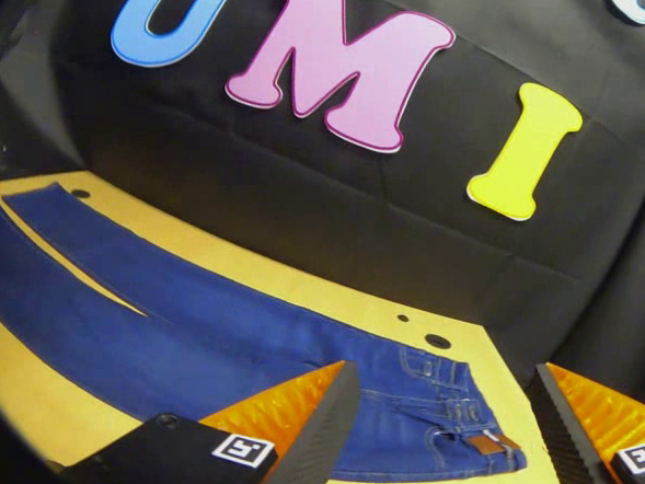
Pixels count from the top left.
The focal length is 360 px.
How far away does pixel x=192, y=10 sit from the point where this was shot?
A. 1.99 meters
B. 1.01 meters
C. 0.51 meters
C.
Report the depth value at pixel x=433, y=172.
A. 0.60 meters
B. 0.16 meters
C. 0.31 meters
A.
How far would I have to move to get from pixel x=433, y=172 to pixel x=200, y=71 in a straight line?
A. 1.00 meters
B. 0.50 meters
B.
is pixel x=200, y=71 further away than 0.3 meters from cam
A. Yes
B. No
A.
